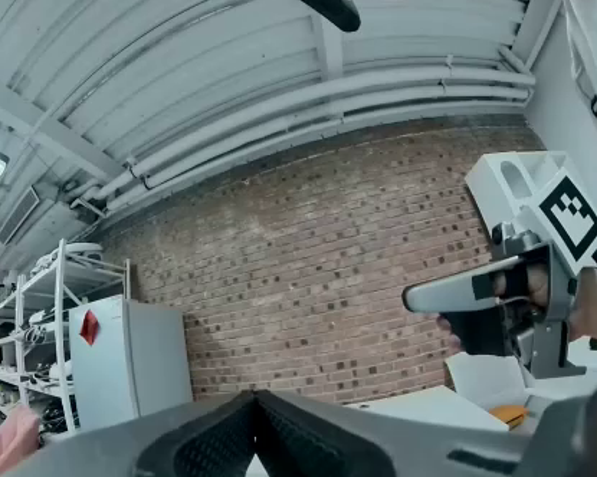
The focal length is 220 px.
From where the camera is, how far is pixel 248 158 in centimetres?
176.8

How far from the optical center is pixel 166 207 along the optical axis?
1.748 meters

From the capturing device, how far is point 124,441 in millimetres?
35

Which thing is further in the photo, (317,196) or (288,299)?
(317,196)

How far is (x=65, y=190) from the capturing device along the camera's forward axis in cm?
145.7

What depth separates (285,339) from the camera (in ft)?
4.068

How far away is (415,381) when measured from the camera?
107.3cm

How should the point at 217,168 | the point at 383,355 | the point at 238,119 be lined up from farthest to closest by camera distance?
the point at 217,168, the point at 238,119, the point at 383,355

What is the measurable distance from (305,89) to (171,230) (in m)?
1.448

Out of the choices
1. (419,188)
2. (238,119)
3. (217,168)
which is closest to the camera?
(238,119)

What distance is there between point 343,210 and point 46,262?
2.126 metres

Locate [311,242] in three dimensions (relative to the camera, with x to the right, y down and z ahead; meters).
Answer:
(0.085, 0.022, 1.455)

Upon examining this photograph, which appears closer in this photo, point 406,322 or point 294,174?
point 406,322

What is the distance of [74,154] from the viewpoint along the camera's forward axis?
3.716 ft

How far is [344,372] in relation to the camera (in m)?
1.135

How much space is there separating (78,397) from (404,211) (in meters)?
2.337

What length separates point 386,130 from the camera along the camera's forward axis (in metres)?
1.739

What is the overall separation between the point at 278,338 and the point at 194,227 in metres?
1.079

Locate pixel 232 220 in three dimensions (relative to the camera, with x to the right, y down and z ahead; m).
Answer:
(-0.487, -0.146, 1.593)

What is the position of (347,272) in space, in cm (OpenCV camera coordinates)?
(30.6, 20.3, 135.8)

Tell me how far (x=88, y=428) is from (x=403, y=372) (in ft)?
6.122

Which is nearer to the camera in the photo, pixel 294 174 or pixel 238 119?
pixel 238 119

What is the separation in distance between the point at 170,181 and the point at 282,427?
75.24 inches
